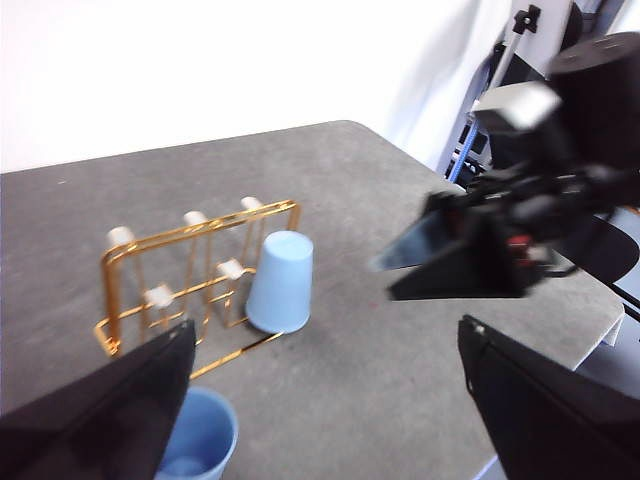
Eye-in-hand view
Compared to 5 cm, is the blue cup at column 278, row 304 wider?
Yes.

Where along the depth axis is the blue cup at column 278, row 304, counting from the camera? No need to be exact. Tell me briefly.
Estimated at 55 cm.

